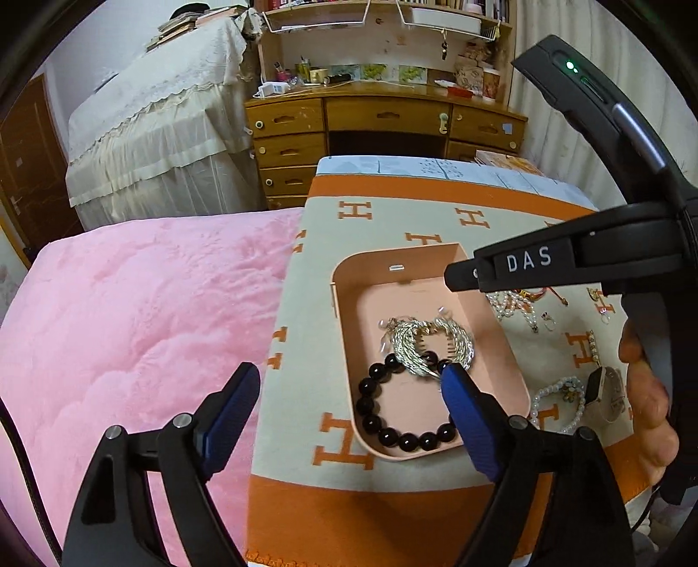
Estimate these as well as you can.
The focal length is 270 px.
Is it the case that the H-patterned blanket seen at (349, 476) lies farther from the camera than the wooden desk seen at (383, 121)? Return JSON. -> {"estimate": false}
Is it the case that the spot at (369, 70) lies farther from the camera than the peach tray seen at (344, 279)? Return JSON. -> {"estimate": true}
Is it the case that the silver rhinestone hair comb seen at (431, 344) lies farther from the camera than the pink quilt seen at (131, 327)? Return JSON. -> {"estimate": false}
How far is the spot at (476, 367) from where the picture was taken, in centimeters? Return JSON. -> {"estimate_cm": 21.4}
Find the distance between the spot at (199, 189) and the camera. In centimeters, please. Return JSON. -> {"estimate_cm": 107.5}
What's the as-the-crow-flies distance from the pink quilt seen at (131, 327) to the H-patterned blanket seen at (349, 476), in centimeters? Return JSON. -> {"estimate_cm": 50.9}
